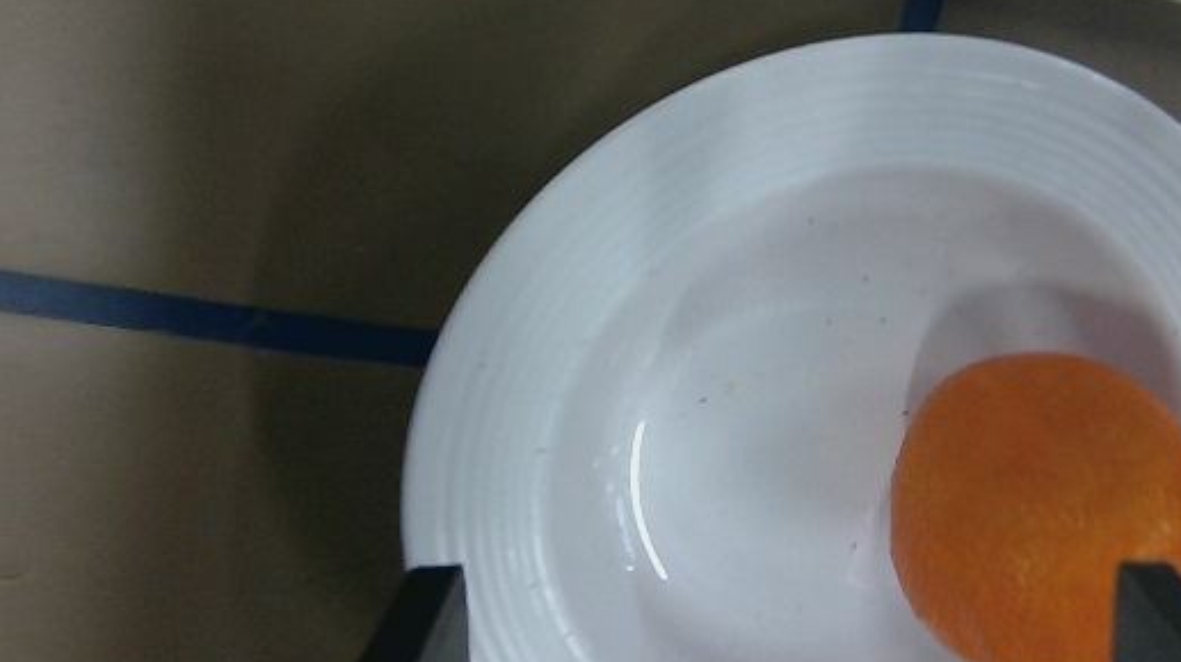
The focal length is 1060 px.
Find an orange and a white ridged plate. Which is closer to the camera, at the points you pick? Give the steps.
Orange: at (1045, 471), depth ≈ 21.9 cm
White ridged plate: at (679, 368), depth ≈ 25.4 cm
Compare the depths: 21.9 < 25.4
Closer to the camera: orange
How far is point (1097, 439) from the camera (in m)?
0.217
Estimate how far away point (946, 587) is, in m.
0.235
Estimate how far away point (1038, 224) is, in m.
0.247
